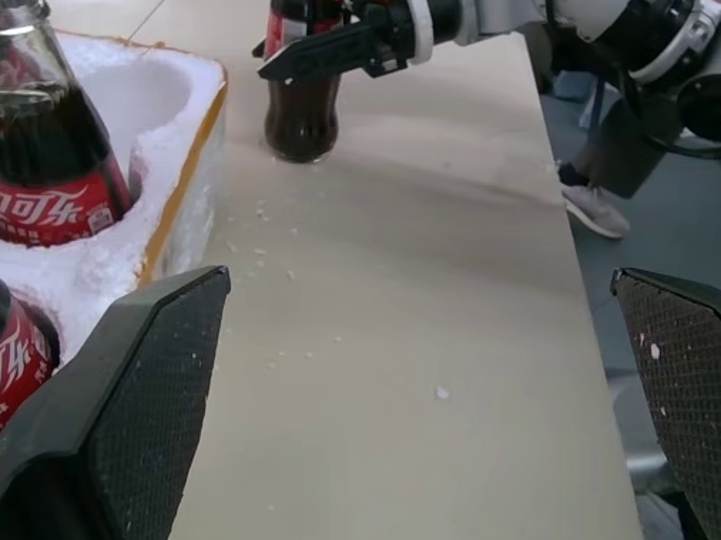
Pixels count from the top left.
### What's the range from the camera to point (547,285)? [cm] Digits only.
36.9

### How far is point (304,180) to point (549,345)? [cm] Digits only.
20.4

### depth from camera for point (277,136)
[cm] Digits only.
41.5

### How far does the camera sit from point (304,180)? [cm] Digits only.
41.1

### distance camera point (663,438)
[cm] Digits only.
8.7

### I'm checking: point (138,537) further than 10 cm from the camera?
no

